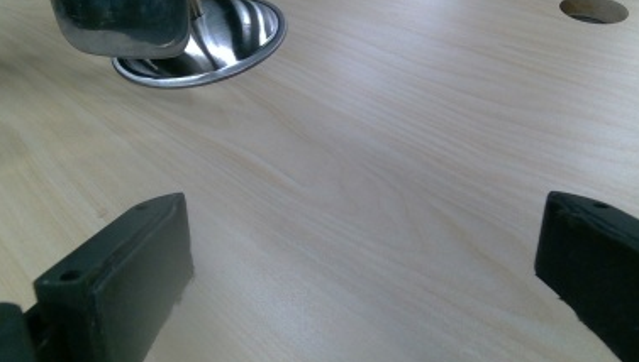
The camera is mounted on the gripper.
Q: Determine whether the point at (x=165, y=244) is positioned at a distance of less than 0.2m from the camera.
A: Yes.
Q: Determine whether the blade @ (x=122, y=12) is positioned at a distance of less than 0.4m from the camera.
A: Yes.
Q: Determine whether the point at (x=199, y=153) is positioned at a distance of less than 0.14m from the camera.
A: No.
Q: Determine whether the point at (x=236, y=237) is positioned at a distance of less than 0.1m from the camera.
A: No.
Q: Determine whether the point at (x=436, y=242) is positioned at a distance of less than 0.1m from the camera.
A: No.
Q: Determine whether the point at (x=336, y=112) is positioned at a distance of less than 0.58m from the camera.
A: Yes.
